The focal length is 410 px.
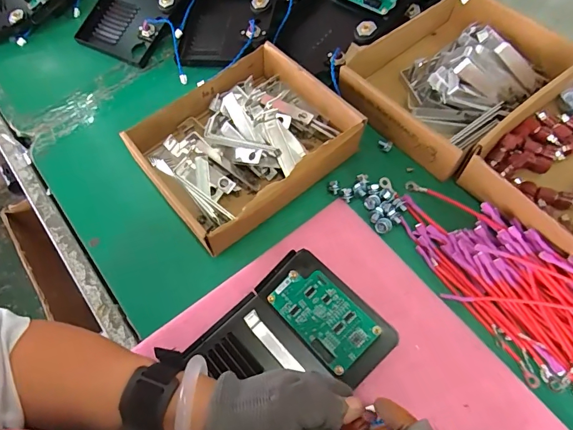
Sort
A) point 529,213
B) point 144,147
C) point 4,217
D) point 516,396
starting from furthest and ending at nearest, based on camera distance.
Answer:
1. point 4,217
2. point 144,147
3. point 529,213
4. point 516,396

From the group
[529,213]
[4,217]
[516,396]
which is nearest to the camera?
[516,396]

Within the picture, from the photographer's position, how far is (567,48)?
0.52m

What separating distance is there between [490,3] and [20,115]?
63.0 cm

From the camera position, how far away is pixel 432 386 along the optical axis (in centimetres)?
37.5

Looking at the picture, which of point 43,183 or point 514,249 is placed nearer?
point 514,249

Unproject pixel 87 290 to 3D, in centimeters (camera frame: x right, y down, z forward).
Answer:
(-21.7, 8.2, 42.3)

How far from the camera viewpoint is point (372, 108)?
0.48m

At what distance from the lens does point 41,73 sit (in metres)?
0.57

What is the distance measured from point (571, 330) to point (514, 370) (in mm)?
61

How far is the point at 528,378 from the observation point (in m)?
0.38

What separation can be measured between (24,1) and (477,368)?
75.7 cm

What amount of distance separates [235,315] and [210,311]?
0.03 meters

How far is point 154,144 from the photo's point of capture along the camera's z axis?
1.594 ft

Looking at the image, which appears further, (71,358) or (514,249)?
(514,249)

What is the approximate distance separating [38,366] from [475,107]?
0.50 m

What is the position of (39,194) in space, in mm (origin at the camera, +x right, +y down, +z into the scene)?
(-308, -26, 478)

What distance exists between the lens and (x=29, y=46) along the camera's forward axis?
0.59 metres

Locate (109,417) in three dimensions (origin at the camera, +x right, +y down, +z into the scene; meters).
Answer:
(-0.129, 0.148, 0.284)

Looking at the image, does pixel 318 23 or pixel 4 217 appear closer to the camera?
pixel 318 23

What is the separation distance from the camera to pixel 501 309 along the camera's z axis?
0.40 metres

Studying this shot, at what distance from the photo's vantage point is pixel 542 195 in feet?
1.49
